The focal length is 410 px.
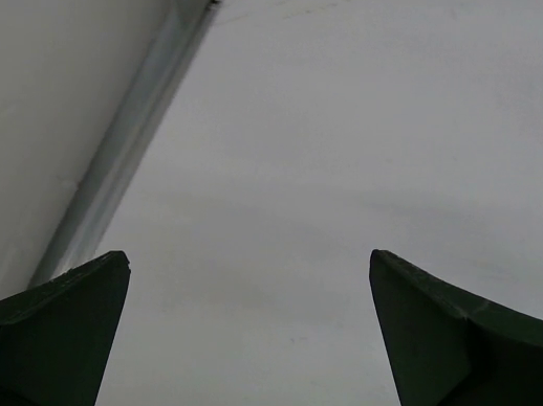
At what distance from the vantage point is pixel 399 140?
0.412 meters

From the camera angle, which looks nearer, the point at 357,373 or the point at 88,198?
the point at 357,373

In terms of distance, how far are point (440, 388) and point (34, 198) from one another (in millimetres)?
437

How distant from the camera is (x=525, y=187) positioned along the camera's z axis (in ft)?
1.224

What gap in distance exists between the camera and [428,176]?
1.274 ft

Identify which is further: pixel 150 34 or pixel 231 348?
pixel 150 34

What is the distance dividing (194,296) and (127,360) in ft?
0.240

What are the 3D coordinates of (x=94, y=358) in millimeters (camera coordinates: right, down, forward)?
(-53, 47, 120)

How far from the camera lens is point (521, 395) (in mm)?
63

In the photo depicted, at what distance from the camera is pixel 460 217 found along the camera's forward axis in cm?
36.4

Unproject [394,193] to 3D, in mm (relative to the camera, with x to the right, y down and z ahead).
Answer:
(114, -9, 382)

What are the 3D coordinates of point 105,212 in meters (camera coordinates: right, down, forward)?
(-0.169, 0.010, 0.411)

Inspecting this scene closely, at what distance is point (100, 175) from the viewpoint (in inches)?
19.35

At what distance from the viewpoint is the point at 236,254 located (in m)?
0.364

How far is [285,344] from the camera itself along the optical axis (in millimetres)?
320

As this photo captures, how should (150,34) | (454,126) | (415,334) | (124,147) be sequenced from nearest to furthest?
(415,334) → (454,126) → (124,147) → (150,34)

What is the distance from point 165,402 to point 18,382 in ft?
0.828

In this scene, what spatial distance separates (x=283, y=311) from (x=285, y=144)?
17.2 centimetres

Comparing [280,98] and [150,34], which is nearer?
[280,98]

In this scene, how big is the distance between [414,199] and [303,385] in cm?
19.1

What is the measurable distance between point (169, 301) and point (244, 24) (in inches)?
14.35

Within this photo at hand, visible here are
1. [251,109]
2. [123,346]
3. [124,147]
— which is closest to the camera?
[123,346]

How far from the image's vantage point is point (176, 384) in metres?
0.312
